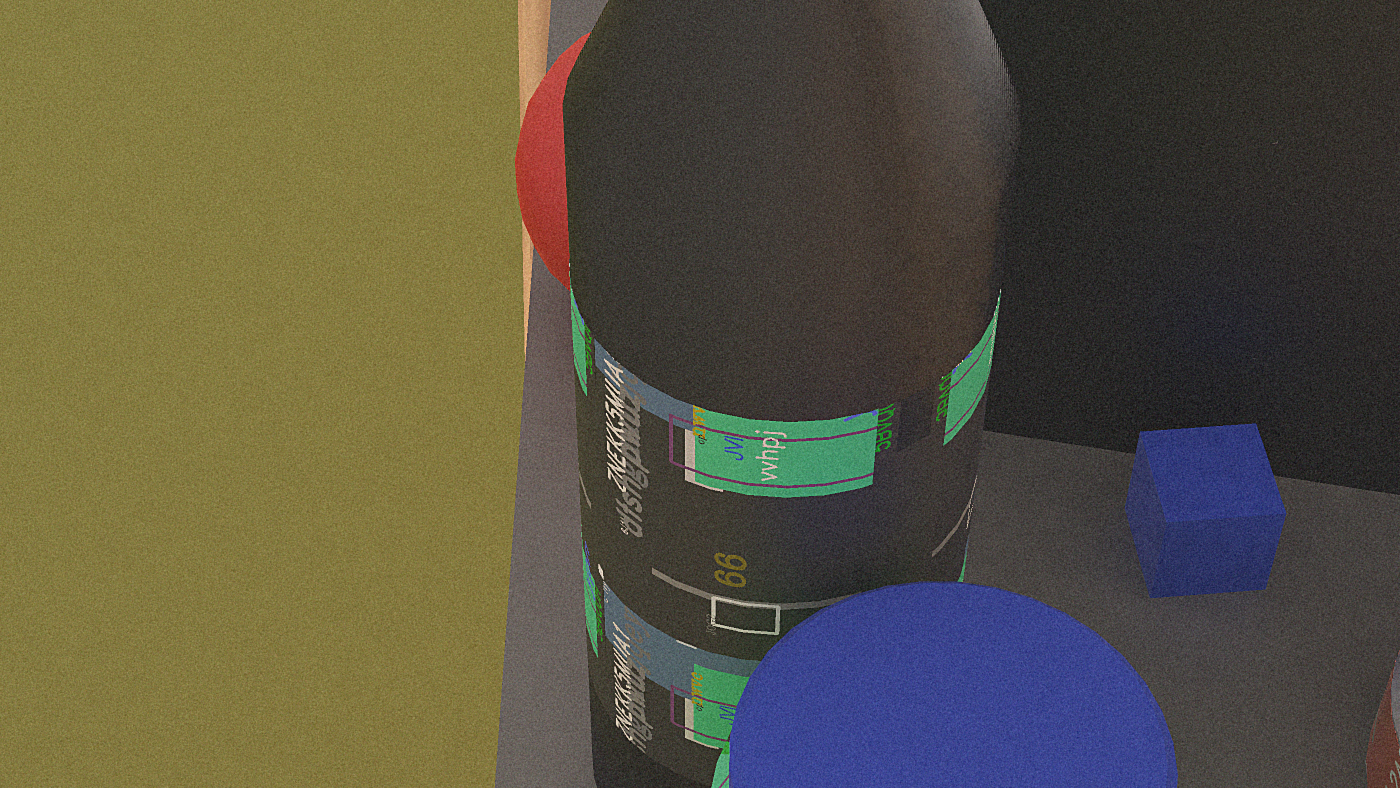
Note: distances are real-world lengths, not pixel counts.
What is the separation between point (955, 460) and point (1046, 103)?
0.399ft

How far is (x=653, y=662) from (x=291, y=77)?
1.487 meters

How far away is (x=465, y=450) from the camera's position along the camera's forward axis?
65.00 inches

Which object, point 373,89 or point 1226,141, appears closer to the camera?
point 1226,141

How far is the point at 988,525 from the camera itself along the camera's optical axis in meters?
0.597

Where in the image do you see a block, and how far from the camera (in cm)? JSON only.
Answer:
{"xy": [1204, 510], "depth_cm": 56.5}

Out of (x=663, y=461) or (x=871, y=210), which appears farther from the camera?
(x=663, y=461)

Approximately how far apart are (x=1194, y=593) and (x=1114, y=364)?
0.186 feet

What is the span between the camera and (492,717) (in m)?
1.506

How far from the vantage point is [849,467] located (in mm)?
428

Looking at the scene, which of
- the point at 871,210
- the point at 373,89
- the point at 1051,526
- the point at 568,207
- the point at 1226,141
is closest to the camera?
the point at 871,210

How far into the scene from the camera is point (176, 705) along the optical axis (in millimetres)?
1511

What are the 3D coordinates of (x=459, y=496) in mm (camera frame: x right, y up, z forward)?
(-155, -66, 1624)

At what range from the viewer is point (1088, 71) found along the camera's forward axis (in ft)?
1.743

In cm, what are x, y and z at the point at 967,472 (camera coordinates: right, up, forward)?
(4.9, -1.4, 45.8)

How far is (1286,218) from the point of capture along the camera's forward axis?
54.9cm

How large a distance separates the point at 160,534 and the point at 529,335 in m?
1.013

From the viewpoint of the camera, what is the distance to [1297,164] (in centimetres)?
53.8
